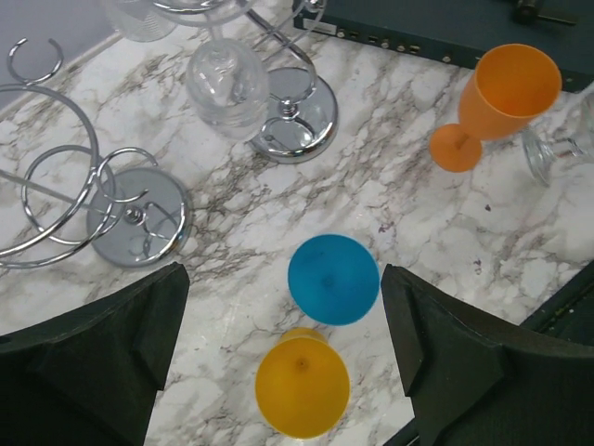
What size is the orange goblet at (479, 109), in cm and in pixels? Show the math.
True size ≈ 17.9 cm
Endpoints: (430, 149), (547, 56)
Size in pixels = sqrt((547 - 430)^2 + (149 - 56)^2) = 149 px
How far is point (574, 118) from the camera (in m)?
0.527
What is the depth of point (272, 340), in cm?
48.0
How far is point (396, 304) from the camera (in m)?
0.132
